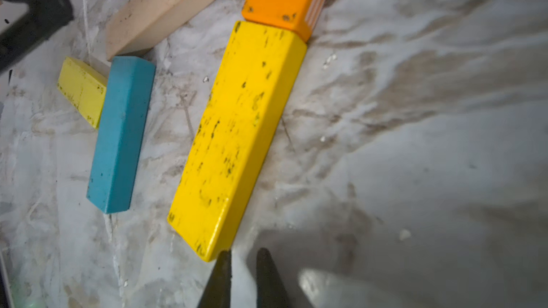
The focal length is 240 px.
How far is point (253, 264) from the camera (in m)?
0.100
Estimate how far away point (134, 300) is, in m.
0.142
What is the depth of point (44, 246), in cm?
22.6
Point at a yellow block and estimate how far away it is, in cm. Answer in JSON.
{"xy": [265, 50], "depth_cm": 9.1}
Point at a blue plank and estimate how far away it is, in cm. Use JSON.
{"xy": [130, 80], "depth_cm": 14.6}
